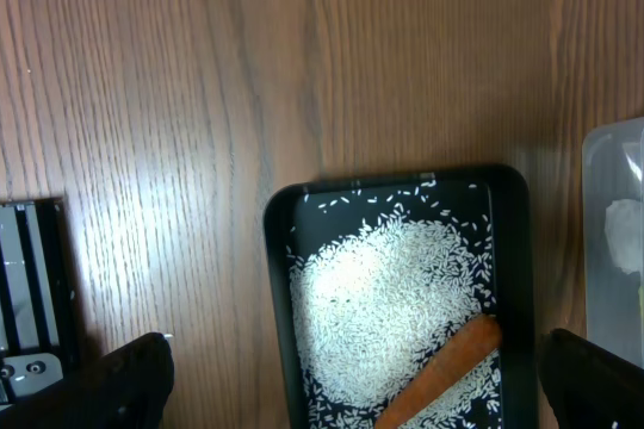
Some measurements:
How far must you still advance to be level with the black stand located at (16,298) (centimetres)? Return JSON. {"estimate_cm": 13.9}
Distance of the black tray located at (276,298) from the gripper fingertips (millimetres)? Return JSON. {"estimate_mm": 213}
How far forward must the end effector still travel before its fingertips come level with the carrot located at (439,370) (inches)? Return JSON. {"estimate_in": 5.8}
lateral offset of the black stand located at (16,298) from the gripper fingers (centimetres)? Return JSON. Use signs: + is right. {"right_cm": -23.0}
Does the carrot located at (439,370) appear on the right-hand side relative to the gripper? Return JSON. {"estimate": true}
